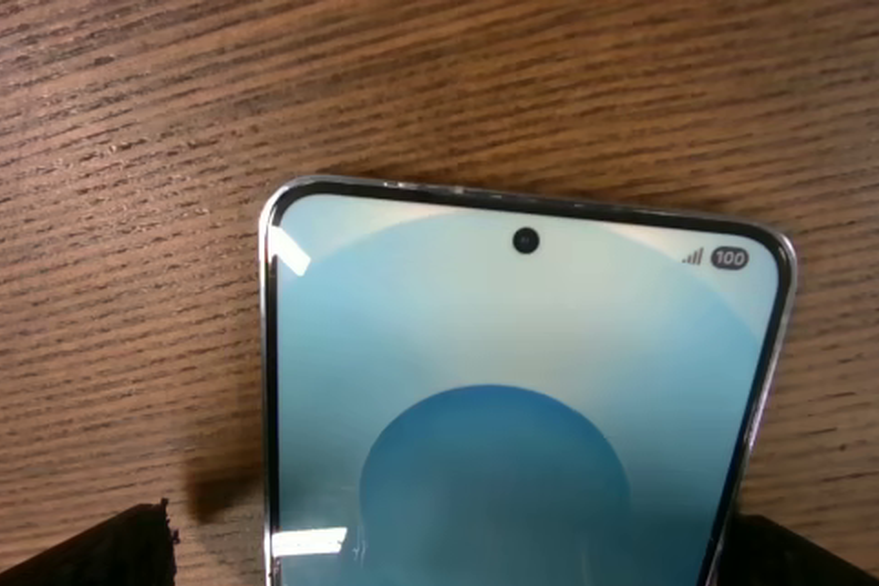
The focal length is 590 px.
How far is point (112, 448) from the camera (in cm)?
10.1
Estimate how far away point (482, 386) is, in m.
0.09
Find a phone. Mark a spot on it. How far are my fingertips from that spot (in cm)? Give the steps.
Where the fingertips would meet: pixel (452, 540), depth ≈ 9.5 cm
Phone: pixel (520, 340), depth ≈ 8.6 cm
Forward = object depth - fingertip depth = 8.6 - 9.5 = -0.9 cm
Right of the fingertips ≈ 1.0 cm
Down from the fingertips ≈ -3.2 cm
Total distance = √(forward² + right² + down²) = √((-0.9)² + 1.0² + (-3.2)²) = 3.5 cm
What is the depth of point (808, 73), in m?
0.08
